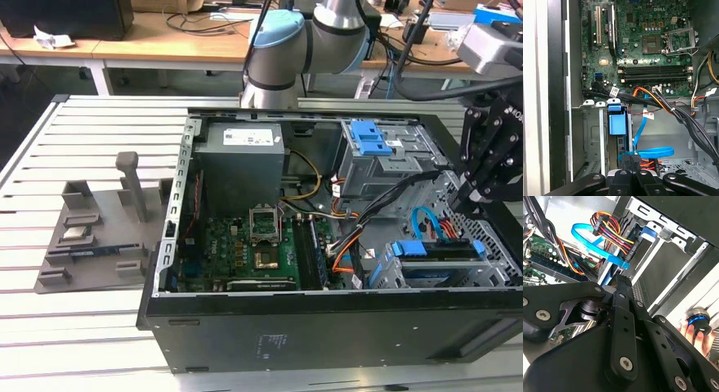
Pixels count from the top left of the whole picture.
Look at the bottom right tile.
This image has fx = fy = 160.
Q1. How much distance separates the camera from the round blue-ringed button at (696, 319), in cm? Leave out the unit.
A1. 44.4

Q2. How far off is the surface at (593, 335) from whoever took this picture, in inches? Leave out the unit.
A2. 3.1

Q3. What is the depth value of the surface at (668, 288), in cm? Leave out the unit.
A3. 21.4

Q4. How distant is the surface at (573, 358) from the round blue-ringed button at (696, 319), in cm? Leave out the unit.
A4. 44.3

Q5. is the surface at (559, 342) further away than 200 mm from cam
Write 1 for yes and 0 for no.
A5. 1

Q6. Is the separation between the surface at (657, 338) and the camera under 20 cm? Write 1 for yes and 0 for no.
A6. 1

